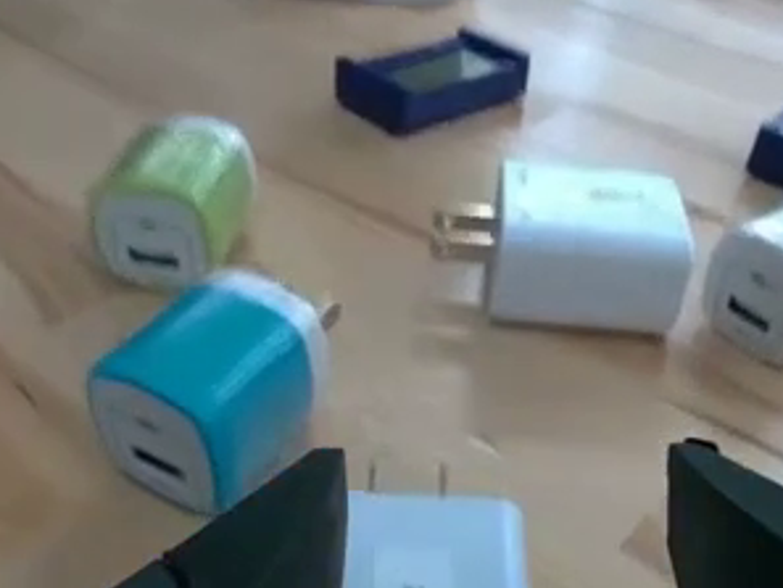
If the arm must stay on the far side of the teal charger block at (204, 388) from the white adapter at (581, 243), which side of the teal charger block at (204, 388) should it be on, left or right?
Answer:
left
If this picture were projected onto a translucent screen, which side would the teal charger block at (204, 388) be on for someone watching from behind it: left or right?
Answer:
right
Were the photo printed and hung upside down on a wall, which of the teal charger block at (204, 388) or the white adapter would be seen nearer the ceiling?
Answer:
the teal charger block
